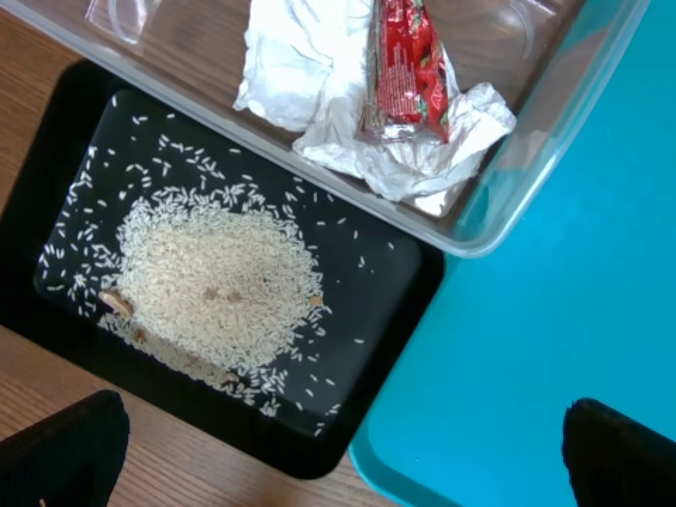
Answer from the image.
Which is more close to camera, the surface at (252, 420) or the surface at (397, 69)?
The surface at (397, 69).

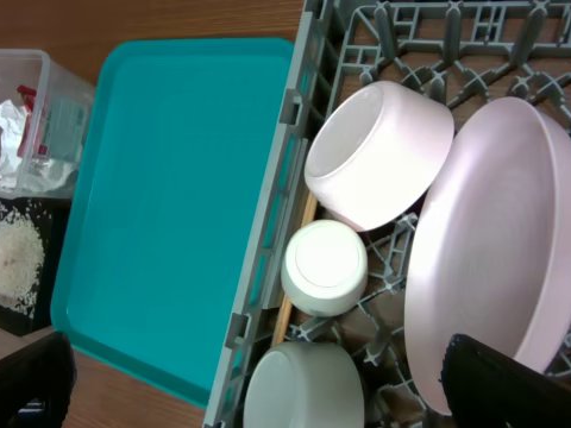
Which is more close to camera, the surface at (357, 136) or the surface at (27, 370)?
The surface at (27, 370).

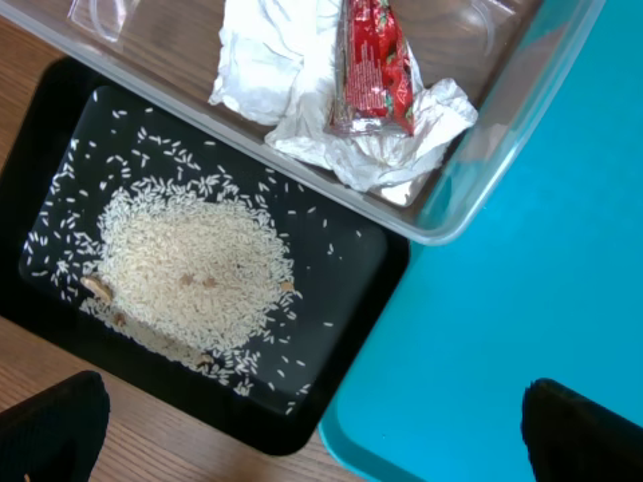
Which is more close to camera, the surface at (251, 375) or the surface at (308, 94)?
The surface at (308, 94).

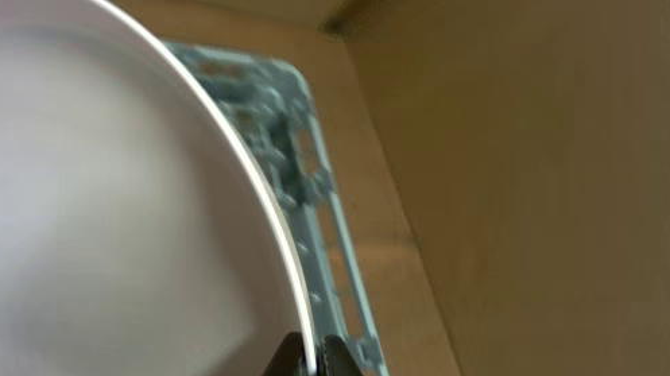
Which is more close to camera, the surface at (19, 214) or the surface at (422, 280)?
The surface at (19, 214).

